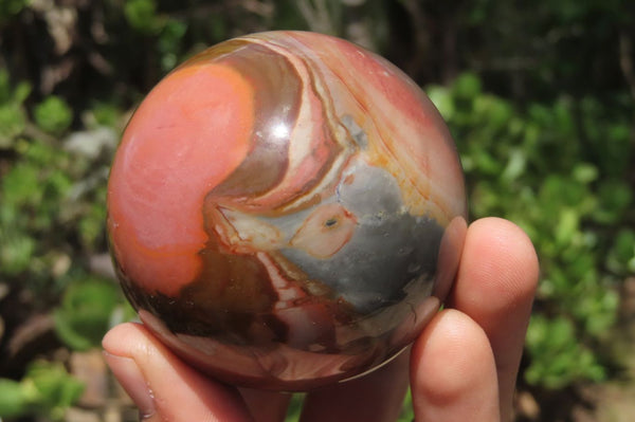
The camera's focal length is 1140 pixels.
Quick one: depth of the polished jasper sphere located at (x=286, y=209) (cm)? Just the number.
=> 21.2
I want to know how far the point at (x=308, y=136) is from the camera. Report lengths in cm. Just the number.
=> 21.4
At what distance from the camera does the point at (x=253, y=176) appear (cm)? Just the number.
=> 21.3
